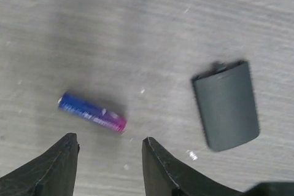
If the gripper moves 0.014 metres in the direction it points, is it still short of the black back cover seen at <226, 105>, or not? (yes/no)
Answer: Yes
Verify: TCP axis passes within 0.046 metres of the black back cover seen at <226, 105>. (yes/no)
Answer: No
